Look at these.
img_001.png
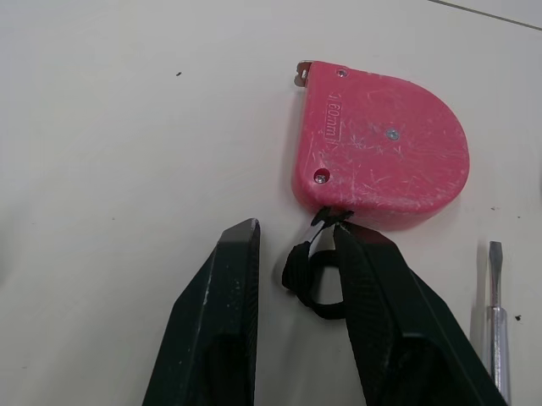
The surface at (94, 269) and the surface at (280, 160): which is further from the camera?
the surface at (280, 160)

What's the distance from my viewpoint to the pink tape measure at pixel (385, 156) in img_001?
around 106 millimetres

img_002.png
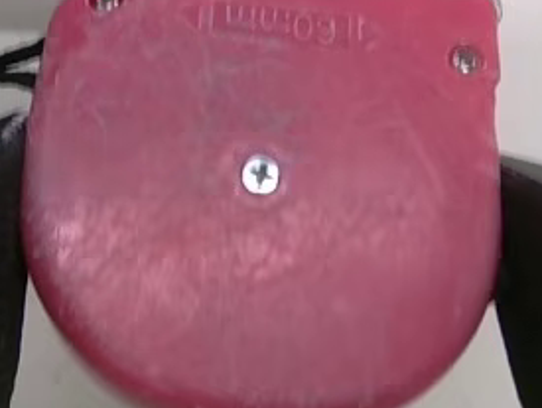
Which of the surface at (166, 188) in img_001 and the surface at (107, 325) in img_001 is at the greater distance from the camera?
the surface at (166, 188) in img_001

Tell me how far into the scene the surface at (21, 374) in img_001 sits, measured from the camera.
around 85 millimetres

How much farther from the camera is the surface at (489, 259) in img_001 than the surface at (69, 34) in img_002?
20 millimetres

